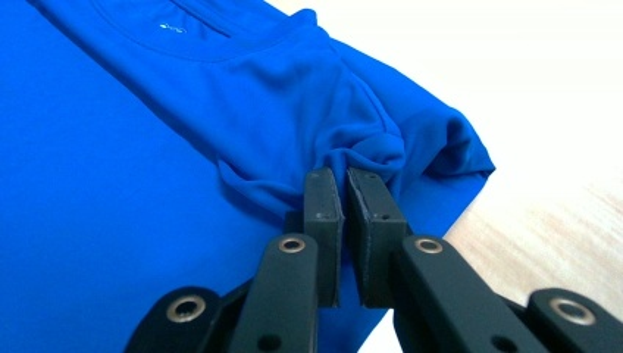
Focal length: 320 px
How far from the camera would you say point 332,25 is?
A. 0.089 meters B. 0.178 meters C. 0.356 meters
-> B. 0.178 meters
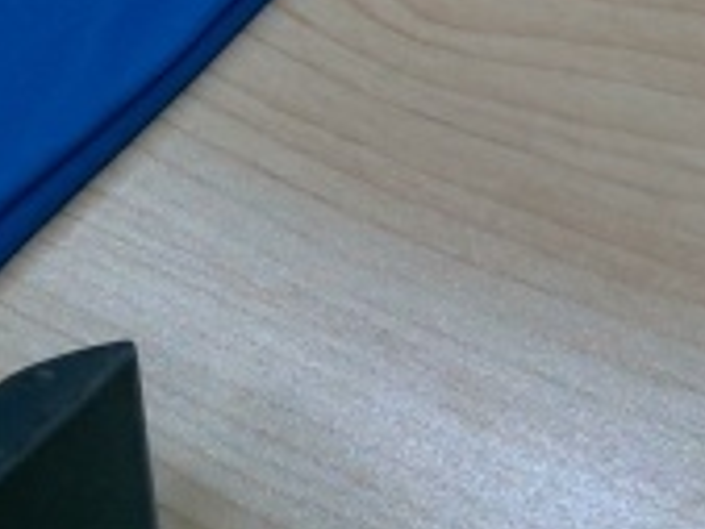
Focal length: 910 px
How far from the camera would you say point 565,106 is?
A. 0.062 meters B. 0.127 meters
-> B. 0.127 meters
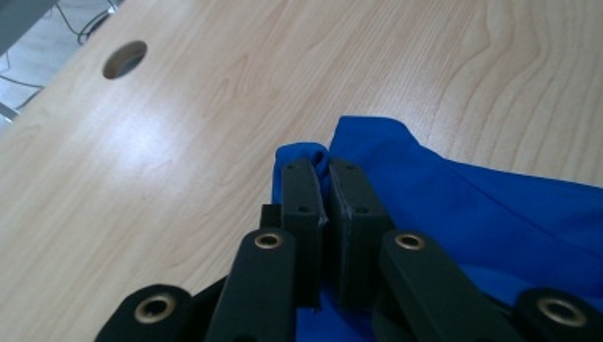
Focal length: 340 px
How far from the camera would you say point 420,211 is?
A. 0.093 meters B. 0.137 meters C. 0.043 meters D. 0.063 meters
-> B. 0.137 meters
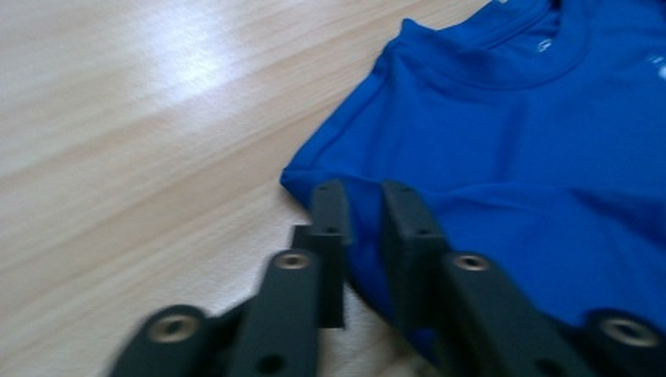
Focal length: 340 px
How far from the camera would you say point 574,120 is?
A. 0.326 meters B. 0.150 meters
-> B. 0.150 meters
